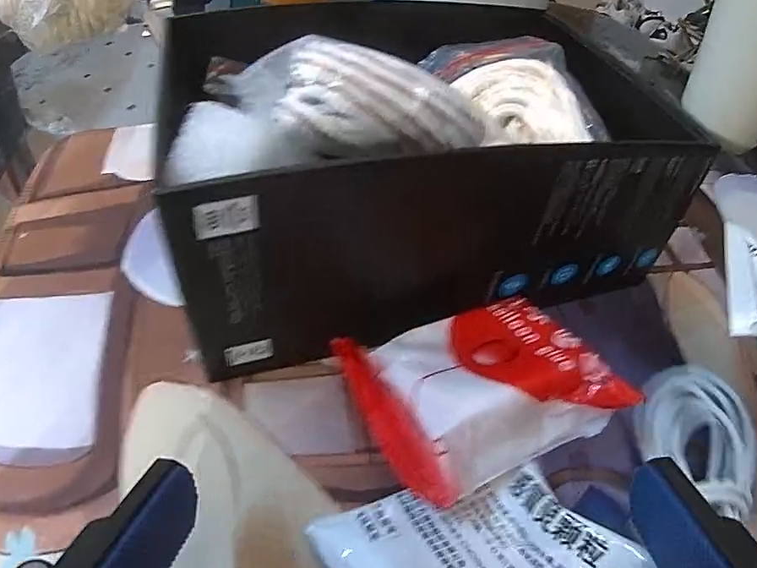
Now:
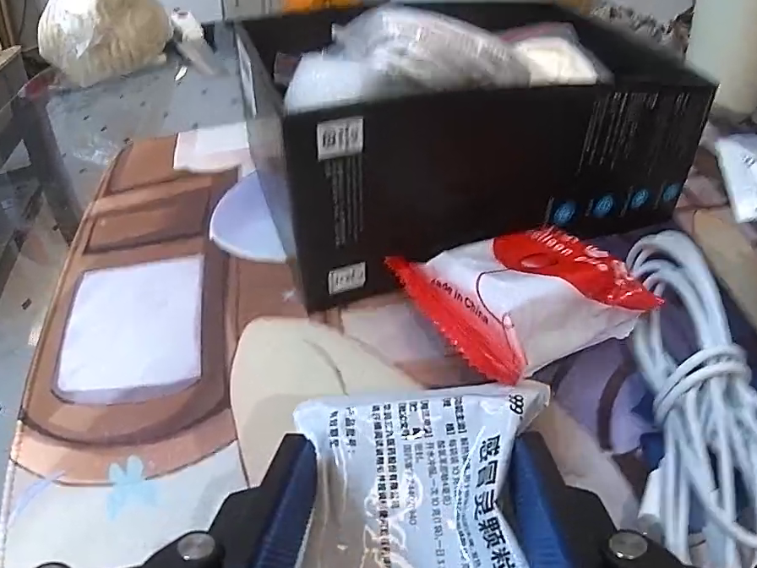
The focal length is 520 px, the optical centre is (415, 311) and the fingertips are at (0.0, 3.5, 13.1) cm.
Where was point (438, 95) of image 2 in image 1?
[356, 164]
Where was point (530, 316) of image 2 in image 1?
[470, 436]
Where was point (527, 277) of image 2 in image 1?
[474, 384]
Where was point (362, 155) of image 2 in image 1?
[255, 233]
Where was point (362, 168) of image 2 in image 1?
[257, 246]
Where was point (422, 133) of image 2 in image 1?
[336, 206]
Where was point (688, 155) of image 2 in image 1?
[673, 218]
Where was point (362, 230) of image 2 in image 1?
[262, 308]
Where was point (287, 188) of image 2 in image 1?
[172, 260]
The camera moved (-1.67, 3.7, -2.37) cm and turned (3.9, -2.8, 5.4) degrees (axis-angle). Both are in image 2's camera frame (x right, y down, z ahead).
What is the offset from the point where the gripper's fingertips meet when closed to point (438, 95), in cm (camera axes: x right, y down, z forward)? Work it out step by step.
Match in image 1: (356, 164)
Lens distortion: too large to triangulate
Depth ≈ 13.5 cm
Right of the camera ≈ 0.6 cm
Down from the camera ≈ -6.0 cm
From the fingertips = (right, down, depth) − fingertips = (0.6, -6.0, 13.5) − (0.0, 3.5, 13.1) = (0.6, -9.5, 0.4) cm
Would closing now pinch that exact spot? no
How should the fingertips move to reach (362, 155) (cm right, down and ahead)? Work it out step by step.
Match in image 1: (255, 233)
Lens distortion: small
Corrected for the turn = (255, 233) rotated by (-3.9, 2.8, -5.4) degrees = (279, 284)
Parallax in y = 284 − 155 = 129 px
Pixels from centre = 284 − 311 = -27 px
Depth = (focal length × move down − pixels from centre × move ahead) ÷ parallax = (520 × 3.7 − (-27) × (-2.37)) ÷ 129 = (1924 − 63.99) ÷ 129 = 1860.01 ÷ 129 = 14.4 cm
Right of the camera ≈ -1.5 cm
Down from the camera ≈ -4.5 cm
From the fingertips = (right, down, depth) − fingertips = (-1.5, -4.5, 14.4) − (0.0, 3.5, 13.1) = (-1.5, -8.0, 1.3) cm
Would closing now pinch that exact spot? no
